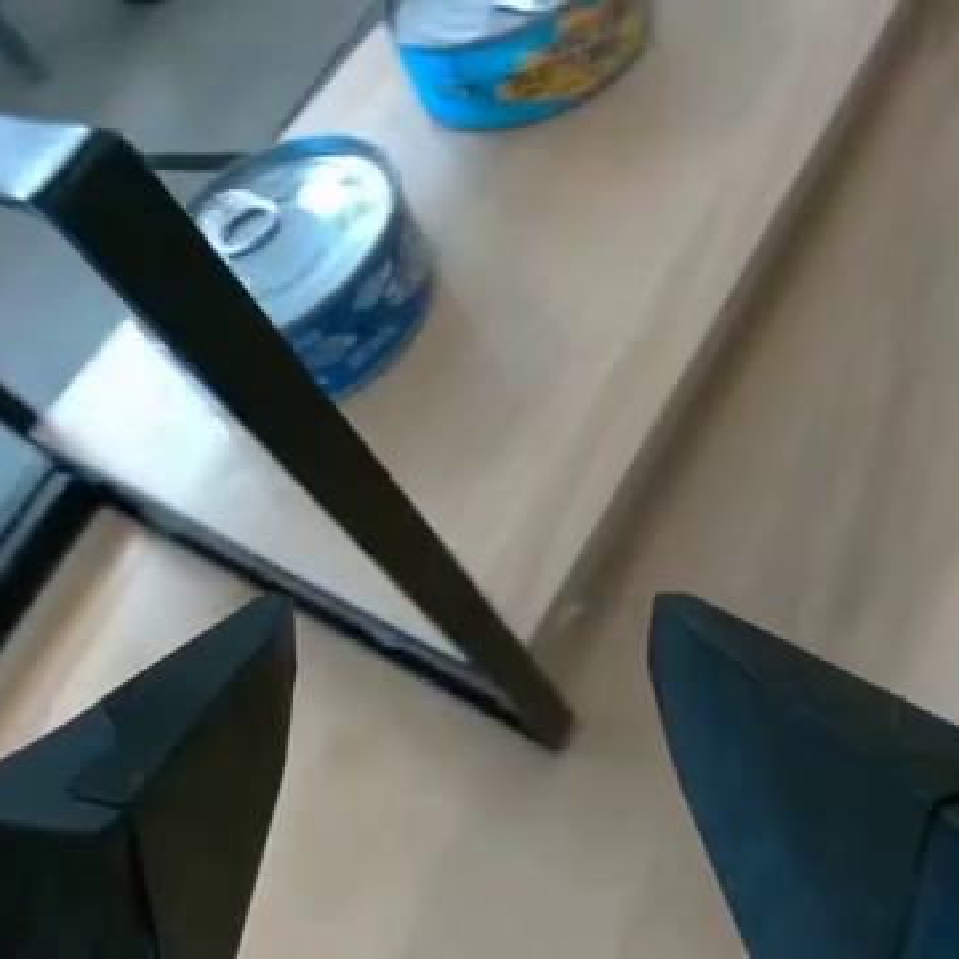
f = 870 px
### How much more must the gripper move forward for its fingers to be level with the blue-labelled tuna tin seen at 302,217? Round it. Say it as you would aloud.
sixteen centimetres

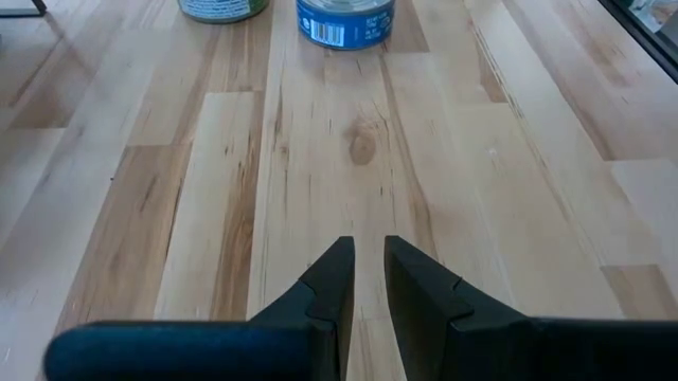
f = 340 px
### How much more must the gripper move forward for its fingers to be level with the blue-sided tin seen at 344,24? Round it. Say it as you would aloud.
twenty centimetres

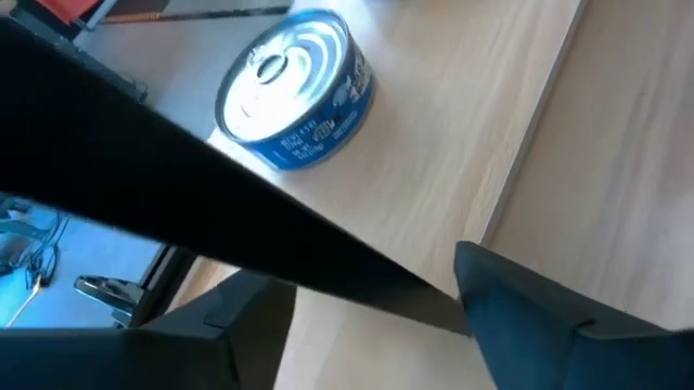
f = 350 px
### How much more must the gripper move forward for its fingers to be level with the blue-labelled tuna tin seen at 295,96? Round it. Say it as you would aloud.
nine centimetres

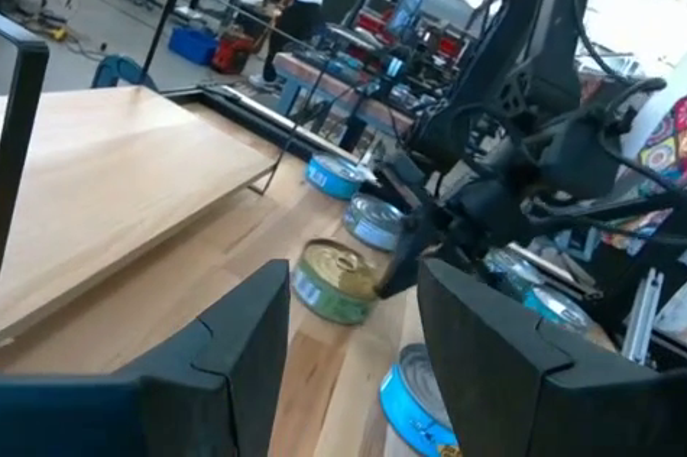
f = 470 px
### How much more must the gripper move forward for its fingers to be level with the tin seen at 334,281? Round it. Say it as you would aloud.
twenty-six centimetres

